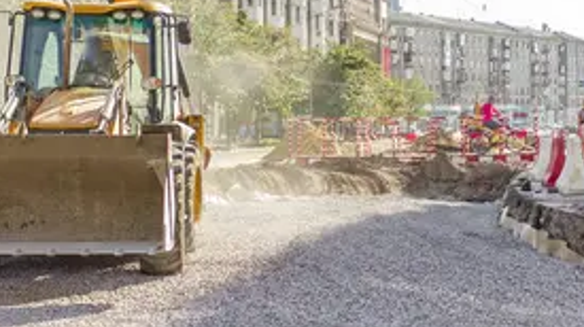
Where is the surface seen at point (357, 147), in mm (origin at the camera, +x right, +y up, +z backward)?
(1871, 452, -35550)

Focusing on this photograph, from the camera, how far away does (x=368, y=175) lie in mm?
26216

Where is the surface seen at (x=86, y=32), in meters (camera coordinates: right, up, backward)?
(-1.94, 1.23, -12.00)

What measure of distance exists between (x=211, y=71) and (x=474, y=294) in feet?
163

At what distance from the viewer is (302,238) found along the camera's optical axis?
44.2ft

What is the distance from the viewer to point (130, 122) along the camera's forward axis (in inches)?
460

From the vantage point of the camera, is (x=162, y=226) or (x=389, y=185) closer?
(x=162, y=226)

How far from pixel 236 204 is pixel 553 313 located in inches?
492

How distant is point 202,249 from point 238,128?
60943mm

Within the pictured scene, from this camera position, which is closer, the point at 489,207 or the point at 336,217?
the point at 336,217

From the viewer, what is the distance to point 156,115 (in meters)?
12.1

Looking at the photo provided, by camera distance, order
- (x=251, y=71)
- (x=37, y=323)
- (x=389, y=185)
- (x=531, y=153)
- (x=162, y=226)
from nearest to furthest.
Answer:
(x=37, y=323), (x=162, y=226), (x=389, y=185), (x=531, y=153), (x=251, y=71)

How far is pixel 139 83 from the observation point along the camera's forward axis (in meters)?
12.1

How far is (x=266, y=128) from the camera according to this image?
8019 centimetres

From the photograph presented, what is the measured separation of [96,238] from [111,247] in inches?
15.6

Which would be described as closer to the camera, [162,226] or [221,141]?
[162,226]

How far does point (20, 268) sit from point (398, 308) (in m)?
4.43

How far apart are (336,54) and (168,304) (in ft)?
231

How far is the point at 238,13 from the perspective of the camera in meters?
68.1

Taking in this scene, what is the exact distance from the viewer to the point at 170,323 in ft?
26.8

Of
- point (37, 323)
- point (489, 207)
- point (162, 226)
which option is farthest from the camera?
point (489, 207)

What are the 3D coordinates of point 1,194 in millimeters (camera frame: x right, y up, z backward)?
(-2309, -246, -10127)

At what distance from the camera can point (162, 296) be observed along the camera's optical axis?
9488 millimetres
